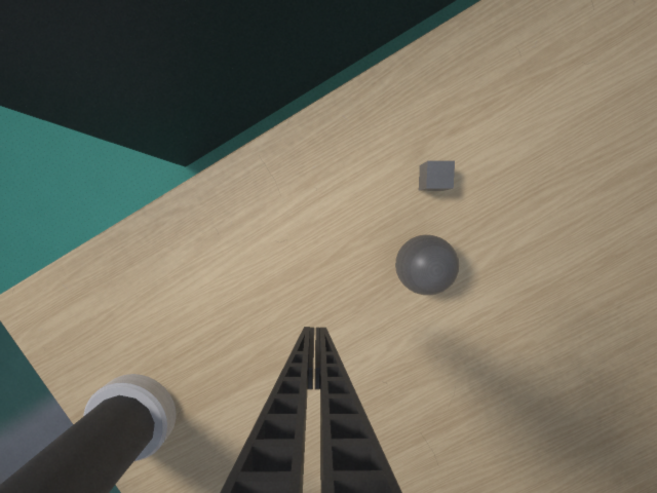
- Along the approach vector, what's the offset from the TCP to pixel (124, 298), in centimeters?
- Roughly 15.3 centimeters.
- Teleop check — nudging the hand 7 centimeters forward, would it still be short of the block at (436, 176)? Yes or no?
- Yes.
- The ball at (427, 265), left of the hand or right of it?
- Right.
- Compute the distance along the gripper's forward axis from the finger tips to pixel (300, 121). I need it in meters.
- Roughly 0.163 meters.
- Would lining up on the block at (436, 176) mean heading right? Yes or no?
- Yes.
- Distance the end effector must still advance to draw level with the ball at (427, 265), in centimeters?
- Roughly 8.7 centimeters.
